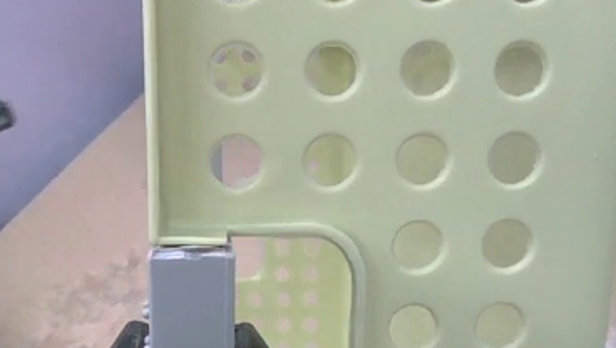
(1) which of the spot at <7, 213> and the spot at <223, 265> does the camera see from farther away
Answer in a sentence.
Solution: The spot at <7, 213> is the farther one.
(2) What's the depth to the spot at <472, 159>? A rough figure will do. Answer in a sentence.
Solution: The spot at <472, 159> sits about 125 mm away.
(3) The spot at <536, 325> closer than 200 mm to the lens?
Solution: yes
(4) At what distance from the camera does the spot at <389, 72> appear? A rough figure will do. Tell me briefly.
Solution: Around 121 mm.
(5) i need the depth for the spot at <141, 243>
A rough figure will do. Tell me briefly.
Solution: Maybe 698 mm.
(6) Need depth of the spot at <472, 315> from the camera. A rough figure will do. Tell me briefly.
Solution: Close to 128 mm.
